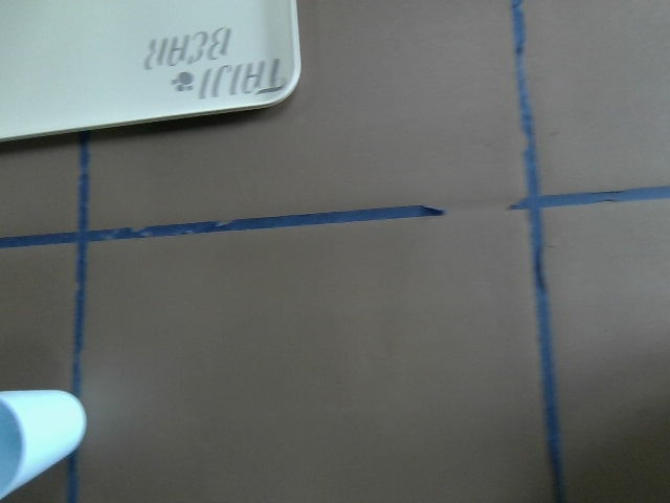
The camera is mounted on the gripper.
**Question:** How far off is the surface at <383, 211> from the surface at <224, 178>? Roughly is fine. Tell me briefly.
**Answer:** roughly 14 centimetres

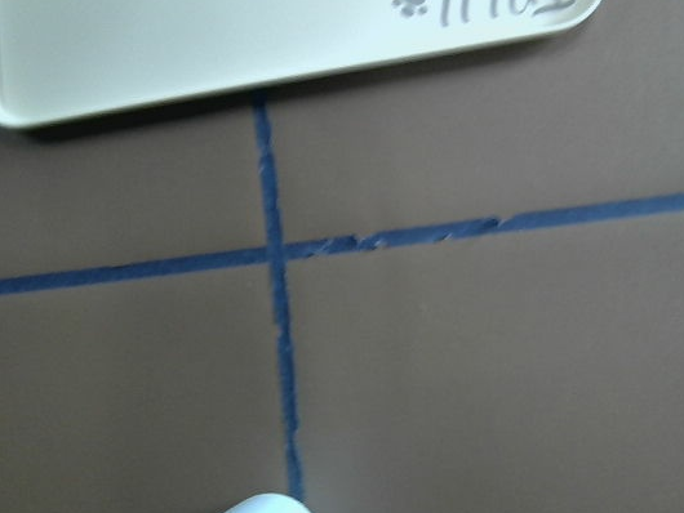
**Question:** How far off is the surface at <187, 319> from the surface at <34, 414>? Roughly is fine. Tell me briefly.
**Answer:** roughly 11 centimetres

